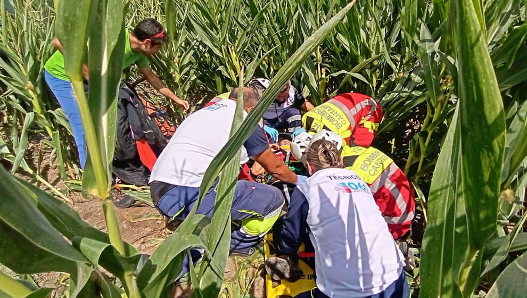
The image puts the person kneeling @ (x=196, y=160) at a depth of 7.9ft.
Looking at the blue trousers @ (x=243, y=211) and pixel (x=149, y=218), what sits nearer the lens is the blue trousers @ (x=243, y=211).
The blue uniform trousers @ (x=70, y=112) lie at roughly 10.0ft from the camera.
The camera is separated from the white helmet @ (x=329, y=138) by 7.9ft.
